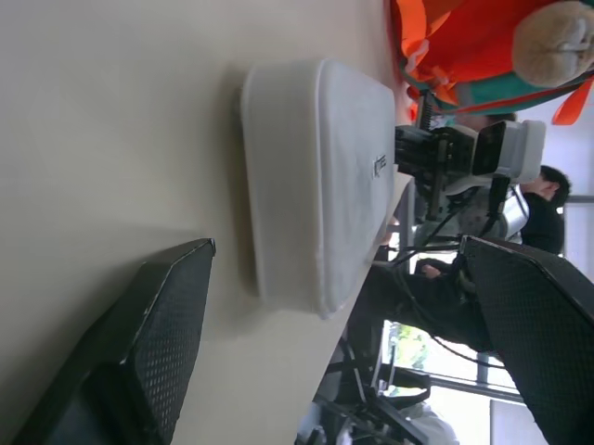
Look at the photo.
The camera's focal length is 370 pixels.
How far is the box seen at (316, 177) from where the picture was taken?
10 cm
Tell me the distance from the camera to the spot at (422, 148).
34 cm
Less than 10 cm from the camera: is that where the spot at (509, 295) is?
Yep
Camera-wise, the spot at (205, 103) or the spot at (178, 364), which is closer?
The spot at (178, 364)
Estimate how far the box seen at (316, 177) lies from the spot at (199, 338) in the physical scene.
5 cm
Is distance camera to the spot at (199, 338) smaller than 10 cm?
Yep
